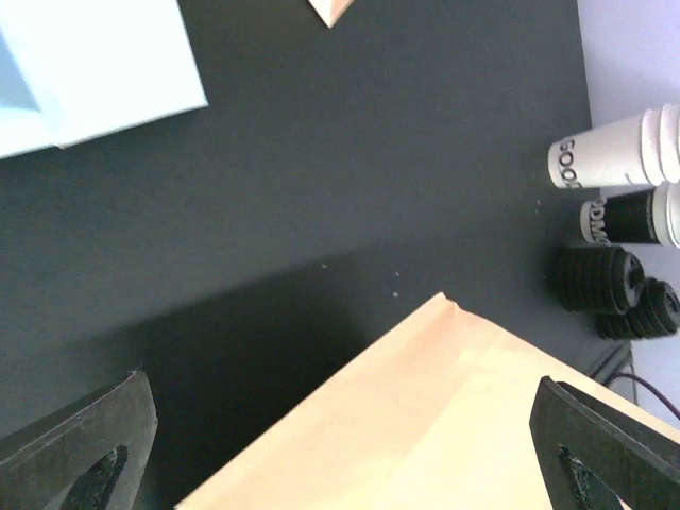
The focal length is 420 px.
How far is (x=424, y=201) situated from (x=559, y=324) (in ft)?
1.026

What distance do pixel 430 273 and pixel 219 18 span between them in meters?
0.263

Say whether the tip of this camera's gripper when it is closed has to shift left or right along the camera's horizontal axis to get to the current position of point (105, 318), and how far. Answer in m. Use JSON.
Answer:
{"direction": "left", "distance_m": 0.124}

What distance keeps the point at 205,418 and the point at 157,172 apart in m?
0.147

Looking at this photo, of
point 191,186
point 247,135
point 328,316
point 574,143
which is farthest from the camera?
point 574,143

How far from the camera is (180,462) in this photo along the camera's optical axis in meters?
0.239

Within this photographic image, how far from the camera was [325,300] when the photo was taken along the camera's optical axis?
308mm

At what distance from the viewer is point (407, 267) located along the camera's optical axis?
0.367 metres

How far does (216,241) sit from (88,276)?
0.072 metres

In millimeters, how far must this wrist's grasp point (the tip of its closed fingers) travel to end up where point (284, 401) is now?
203

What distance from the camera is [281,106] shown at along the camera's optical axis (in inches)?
11.37

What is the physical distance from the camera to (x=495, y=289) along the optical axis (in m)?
0.457

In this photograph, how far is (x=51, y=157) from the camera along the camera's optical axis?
203 millimetres

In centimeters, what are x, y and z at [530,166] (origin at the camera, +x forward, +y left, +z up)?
(51.7, -23.6, 11.4)

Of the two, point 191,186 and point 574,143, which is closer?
point 191,186

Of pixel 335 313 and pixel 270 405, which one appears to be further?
pixel 335 313

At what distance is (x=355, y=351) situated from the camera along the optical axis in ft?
1.067

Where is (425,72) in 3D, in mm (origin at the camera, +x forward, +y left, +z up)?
(391, -79, 174)

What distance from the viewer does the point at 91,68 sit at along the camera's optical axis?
0.175 meters

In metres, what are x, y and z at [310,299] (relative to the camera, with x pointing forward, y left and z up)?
(0.300, 0.022, -0.030)

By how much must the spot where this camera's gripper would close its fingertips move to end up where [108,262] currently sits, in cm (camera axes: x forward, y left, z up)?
(12.3, 12.4, 3.0)

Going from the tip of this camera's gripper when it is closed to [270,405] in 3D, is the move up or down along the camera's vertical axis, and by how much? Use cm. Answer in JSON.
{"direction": "down", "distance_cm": 6.5}

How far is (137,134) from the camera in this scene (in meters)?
0.229

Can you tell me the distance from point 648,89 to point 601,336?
0.388m

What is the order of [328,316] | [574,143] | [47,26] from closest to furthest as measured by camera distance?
[47,26] < [328,316] < [574,143]

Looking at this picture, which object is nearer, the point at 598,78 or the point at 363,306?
the point at 363,306

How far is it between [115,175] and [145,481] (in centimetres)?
16.8
